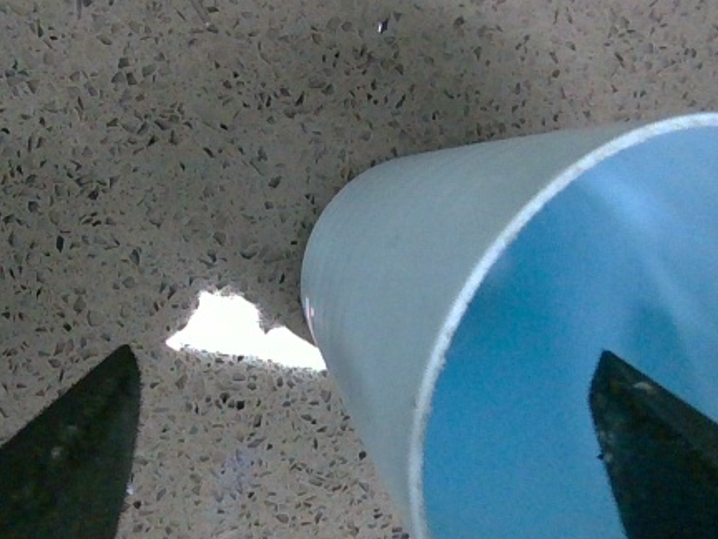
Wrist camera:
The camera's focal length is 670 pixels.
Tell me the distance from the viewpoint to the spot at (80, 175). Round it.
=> approximately 5 in
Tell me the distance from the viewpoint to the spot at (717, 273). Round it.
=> approximately 5 in
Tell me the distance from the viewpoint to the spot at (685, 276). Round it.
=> approximately 5 in
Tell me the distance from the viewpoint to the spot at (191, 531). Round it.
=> approximately 6 in
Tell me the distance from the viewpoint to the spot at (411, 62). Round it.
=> approximately 6 in
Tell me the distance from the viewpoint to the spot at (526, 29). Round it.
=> approximately 7 in
